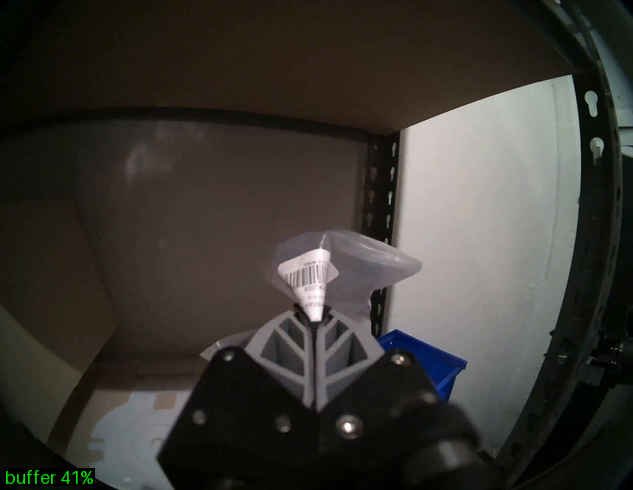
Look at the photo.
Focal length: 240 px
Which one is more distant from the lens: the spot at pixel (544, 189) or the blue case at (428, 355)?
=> The spot at pixel (544, 189)
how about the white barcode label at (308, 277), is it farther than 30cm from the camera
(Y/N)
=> N
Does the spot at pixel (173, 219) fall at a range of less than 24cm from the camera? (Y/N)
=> N
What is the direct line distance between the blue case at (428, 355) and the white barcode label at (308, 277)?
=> 26.3cm
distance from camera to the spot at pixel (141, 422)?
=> 18.2cm
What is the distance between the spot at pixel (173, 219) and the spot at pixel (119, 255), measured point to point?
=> 9.3cm
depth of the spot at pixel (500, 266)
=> 55.4cm
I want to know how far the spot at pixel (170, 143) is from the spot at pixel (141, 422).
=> 32.4cm
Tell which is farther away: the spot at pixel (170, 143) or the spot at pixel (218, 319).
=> The spot at pixel (218, 319)
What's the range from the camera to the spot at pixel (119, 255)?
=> 30.3cm
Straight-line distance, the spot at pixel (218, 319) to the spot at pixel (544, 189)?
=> 87.0cm
